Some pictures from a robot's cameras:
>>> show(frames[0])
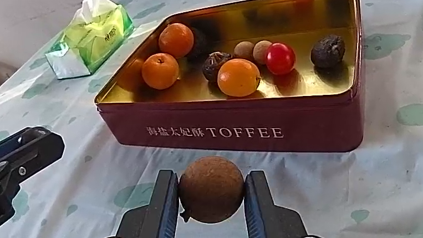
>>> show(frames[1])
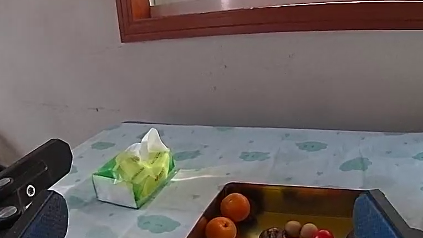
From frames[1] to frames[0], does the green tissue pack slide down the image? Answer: no
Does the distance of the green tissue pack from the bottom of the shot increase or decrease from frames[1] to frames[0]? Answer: increase
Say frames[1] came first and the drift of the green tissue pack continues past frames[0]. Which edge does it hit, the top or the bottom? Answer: the top
